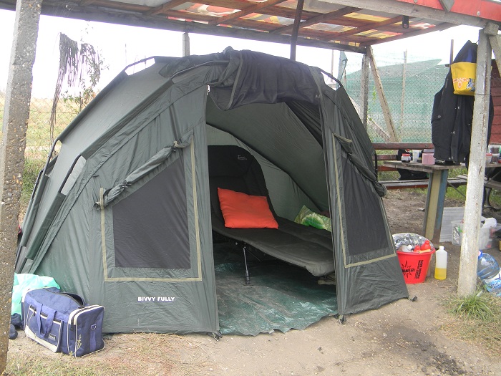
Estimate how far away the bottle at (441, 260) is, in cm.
488.8
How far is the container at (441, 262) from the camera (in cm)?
488.8
